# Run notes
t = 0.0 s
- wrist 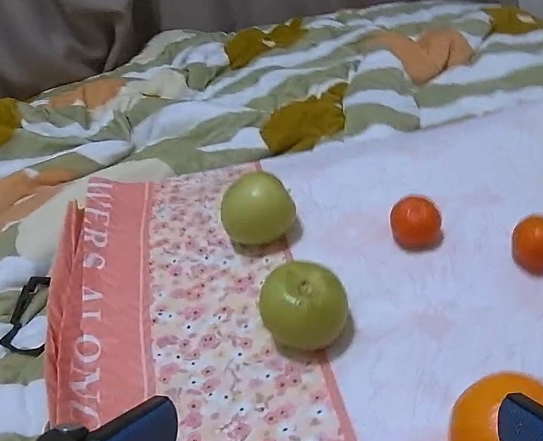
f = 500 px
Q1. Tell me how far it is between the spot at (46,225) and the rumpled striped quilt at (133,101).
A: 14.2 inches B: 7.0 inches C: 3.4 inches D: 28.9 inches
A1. A

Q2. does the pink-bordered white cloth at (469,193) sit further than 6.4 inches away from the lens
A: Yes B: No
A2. A

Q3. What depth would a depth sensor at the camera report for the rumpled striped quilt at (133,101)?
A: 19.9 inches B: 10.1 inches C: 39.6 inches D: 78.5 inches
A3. C

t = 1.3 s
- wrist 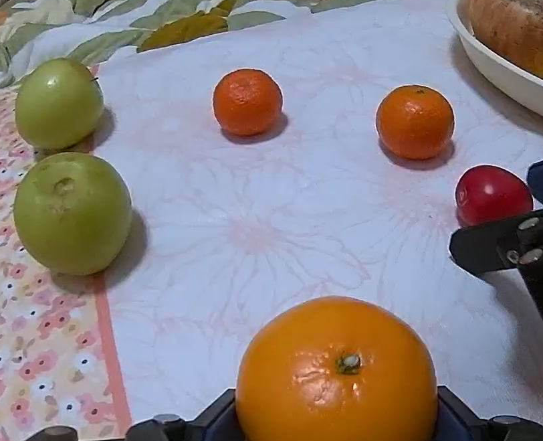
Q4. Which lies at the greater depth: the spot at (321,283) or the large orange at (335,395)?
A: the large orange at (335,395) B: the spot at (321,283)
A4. B

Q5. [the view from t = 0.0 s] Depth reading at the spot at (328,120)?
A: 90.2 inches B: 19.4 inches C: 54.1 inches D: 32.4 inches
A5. D

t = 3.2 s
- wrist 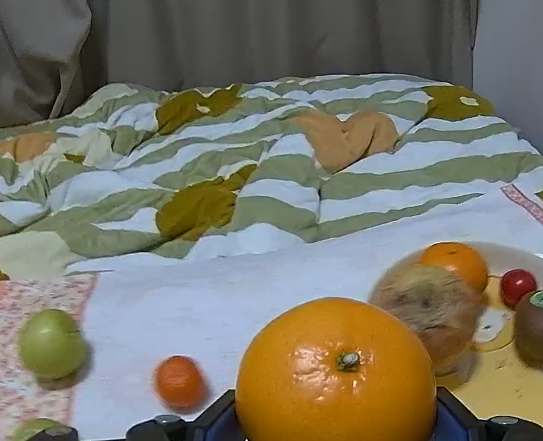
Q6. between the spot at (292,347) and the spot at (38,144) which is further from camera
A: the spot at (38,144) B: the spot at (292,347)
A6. A

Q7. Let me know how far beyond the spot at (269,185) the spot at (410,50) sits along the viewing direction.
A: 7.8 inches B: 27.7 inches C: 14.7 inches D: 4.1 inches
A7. B

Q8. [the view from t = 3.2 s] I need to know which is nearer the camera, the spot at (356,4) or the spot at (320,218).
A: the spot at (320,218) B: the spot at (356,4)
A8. A

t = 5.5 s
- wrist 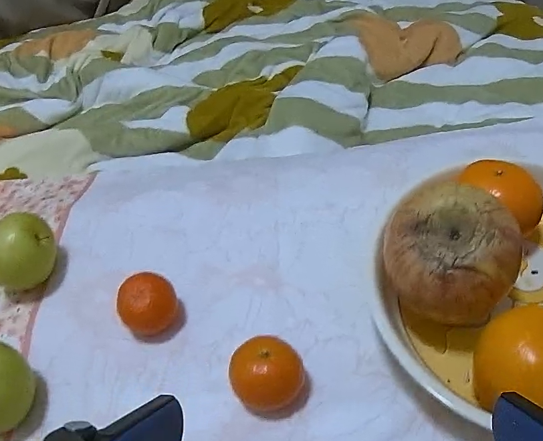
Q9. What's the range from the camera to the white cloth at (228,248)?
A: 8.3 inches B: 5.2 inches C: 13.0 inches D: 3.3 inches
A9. C

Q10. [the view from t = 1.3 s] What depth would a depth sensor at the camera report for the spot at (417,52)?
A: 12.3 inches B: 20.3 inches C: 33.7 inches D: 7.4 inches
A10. A

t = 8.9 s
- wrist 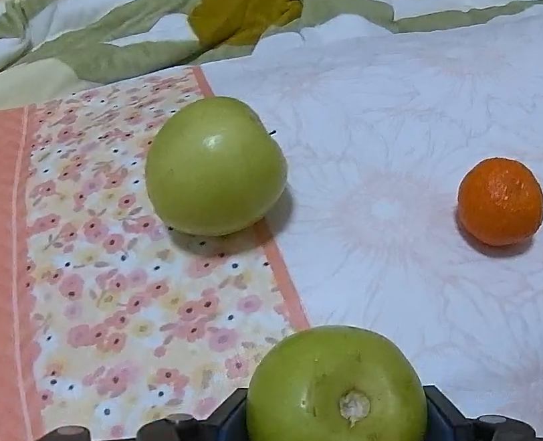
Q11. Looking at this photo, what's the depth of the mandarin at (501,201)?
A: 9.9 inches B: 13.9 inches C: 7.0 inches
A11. C

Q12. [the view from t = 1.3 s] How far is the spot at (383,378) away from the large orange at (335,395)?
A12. 0.5 inches

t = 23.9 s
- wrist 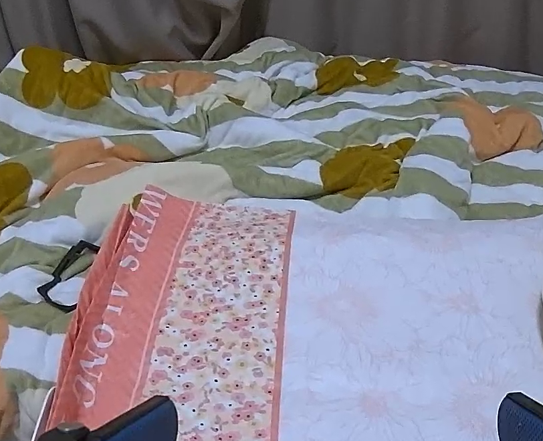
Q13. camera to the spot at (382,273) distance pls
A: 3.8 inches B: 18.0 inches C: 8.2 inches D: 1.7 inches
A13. B

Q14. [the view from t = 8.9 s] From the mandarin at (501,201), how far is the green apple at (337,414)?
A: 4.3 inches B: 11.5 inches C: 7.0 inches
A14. A

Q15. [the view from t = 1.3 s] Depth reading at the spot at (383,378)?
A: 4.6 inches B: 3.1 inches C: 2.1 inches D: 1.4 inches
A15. A

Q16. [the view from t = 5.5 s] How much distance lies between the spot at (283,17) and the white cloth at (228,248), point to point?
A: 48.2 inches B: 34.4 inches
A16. B

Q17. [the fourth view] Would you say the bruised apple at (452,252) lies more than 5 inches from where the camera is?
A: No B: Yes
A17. B

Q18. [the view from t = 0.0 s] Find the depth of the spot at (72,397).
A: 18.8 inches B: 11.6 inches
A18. B

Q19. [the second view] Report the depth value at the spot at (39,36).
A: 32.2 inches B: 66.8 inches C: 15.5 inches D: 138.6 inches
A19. A

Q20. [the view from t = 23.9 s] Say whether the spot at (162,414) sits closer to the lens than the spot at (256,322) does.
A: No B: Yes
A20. B

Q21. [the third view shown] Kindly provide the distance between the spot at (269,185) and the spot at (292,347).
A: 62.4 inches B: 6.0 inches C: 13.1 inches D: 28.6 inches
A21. D

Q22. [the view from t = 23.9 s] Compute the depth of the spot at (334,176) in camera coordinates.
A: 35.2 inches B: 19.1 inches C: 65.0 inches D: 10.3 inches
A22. A

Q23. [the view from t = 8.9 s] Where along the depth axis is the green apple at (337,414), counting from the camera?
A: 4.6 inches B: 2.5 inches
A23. A

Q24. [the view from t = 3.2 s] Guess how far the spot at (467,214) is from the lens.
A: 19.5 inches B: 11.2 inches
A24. A

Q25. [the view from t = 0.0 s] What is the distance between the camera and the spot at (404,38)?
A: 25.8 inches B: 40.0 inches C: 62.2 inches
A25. B

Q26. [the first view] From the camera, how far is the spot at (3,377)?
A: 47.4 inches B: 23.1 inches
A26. B

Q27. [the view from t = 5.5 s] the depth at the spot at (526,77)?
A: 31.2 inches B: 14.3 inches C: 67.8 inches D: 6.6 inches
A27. A

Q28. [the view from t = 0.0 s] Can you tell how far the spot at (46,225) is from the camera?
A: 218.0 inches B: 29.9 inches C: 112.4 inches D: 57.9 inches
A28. B

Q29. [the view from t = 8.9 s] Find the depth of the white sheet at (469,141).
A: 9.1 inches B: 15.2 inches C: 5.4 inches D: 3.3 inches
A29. A

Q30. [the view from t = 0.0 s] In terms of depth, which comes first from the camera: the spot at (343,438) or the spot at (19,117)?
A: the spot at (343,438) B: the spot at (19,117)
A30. A

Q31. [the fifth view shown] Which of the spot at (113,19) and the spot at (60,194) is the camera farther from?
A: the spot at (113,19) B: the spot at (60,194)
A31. A

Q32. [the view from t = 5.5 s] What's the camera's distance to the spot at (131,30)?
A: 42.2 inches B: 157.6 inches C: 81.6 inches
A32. A

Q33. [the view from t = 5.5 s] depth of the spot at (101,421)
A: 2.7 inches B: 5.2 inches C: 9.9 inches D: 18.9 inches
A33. C

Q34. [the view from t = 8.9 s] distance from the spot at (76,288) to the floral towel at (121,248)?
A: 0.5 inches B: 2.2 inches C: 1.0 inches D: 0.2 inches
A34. C

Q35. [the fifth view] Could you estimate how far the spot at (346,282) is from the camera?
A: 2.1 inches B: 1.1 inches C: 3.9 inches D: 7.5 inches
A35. D

